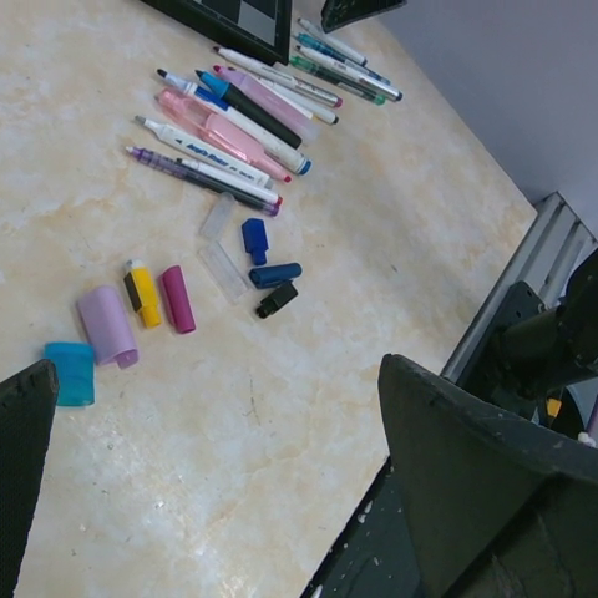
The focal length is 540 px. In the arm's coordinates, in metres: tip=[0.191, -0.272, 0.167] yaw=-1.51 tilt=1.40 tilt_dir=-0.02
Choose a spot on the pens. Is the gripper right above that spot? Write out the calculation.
Pens: pixel (221, 125)
Spot straight below the gripper: (79, 471)
Error right in the picture ≈ 0.066 m
Error up in the picture ≈ 0.253 m
Picture right, in the arm's axes = (cos(yaw), sin(yaw)) = (cos(-1.51), sin(-1.51)) = (0.061, -0.998)
Picture up, in the arm's axes = (-sin(yaw), cos(yaw)) = (0.998, 0.061)
Move = error right · picture right + error up · picture up = 0.066 · (0.061, -0.998) + 0.253 · (0.998, 0.061) = (0.257, -0.050) m
New position = tip + move = (0.191, -0.272) + (0.257, -0.050) = (0.448, -0.322) m
Distance to move = √(0.257² + (-0.050)²) = 0.262 m
Lined up (within 0.02 m)? 0.262 ≥ 0.02, so no
